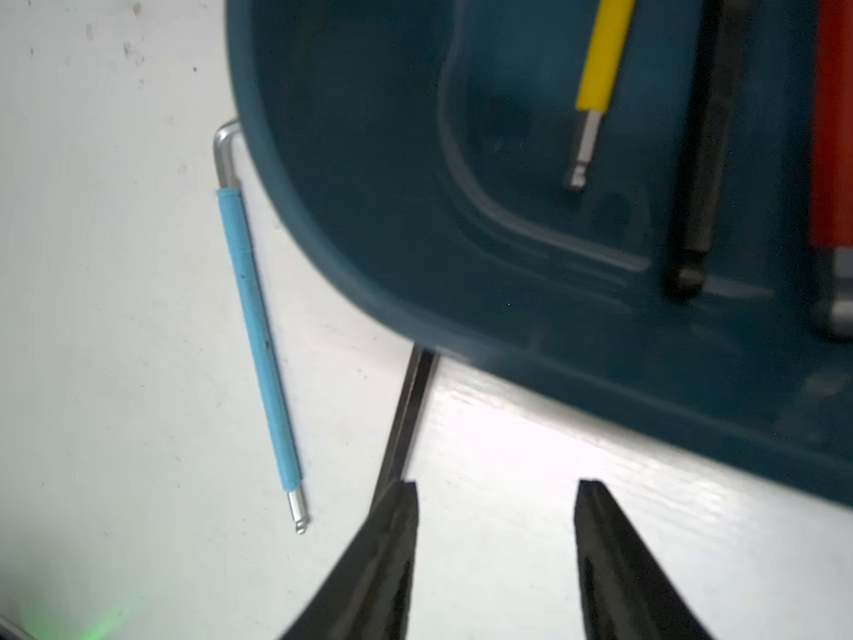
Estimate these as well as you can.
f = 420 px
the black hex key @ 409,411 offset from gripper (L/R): 2.7 centimetres to the left
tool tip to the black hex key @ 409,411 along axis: 4.6 centimetres
